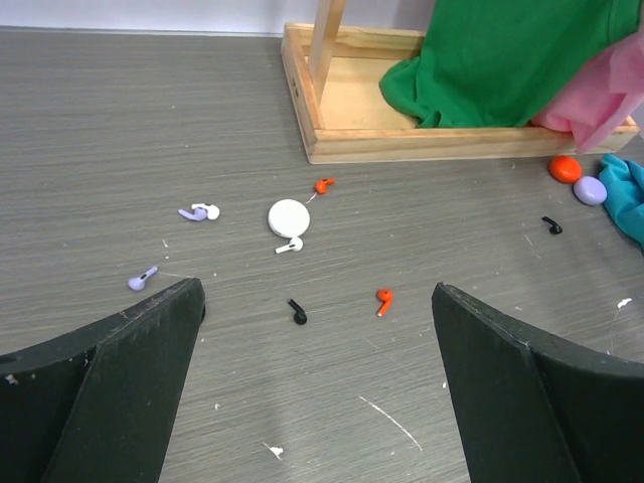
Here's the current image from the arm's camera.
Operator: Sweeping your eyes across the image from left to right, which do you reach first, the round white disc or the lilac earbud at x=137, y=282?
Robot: The lilac earbud
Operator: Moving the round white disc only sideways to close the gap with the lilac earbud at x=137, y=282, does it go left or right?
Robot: Left
